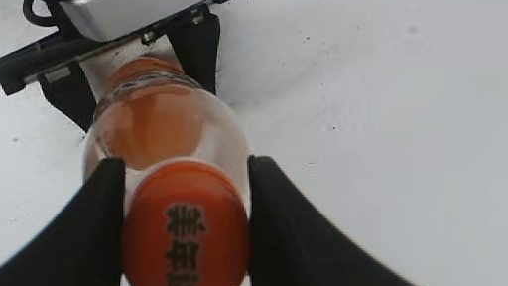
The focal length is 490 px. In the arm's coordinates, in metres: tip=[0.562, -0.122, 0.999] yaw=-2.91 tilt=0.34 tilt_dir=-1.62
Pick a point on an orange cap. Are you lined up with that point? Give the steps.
Orange cap: pixel (186, 236)
Spot straight below the gripper: (188, 198)
Offset right in the picture ≈ -0.003 m
Offset up in the picture ≈ -0.003 m
Picture right, in the arm's axes = (cos(yaw), sin(yaw)) = (cos(-2.91), sin(-2.91)) = (-0.973, -0.230)
Picture up, in the arm's axes = (-sin(yaw), cos(yaw)) = (0.230, -0.973)
Move = offset right × picture right + offset up × picture up = -0.003 × (-0.973, -0.230) + (-0.003) × (0.230, -0.973) = (0.002, 0.004) m
Target = tip + move = (0.562, -0.122) + (0.002, 0.004) = (0.564, -0.118) m
Distance to move = √(0.002² + 0.004²) = 0.004 m
Lined up (within 0.02 m)? 0.004 < 0.02, so yes
